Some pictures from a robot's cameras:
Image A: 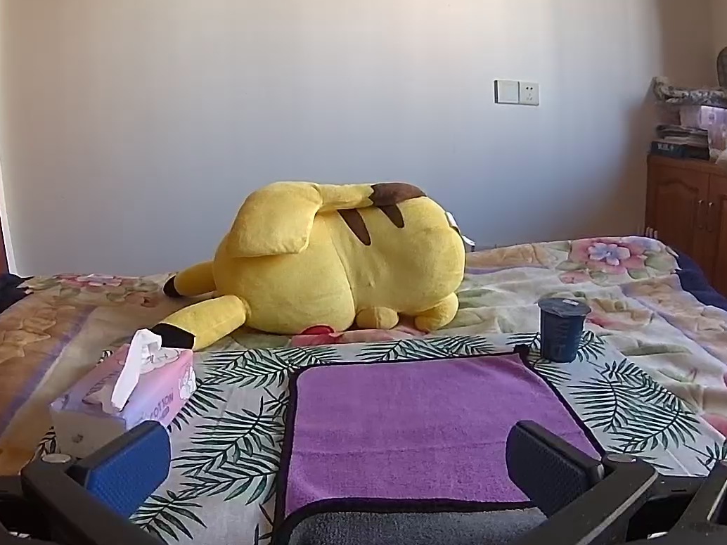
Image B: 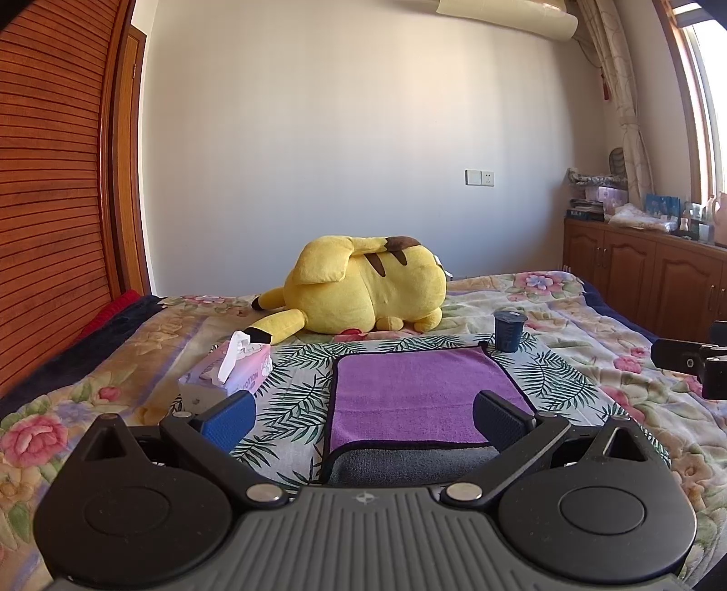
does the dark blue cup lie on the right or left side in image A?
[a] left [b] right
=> [b]
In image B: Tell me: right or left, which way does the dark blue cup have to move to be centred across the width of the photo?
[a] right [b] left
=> [b]
